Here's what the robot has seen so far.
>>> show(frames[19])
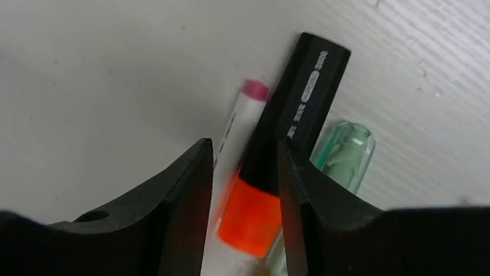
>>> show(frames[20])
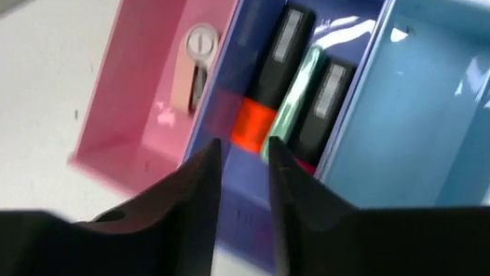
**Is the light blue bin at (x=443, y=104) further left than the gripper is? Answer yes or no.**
no

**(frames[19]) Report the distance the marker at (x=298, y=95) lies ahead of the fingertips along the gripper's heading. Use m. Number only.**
0.023

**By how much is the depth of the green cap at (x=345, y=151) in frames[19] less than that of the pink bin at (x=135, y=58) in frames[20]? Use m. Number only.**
0.086

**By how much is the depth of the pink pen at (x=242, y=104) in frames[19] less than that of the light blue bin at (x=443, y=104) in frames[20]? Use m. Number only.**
0.060

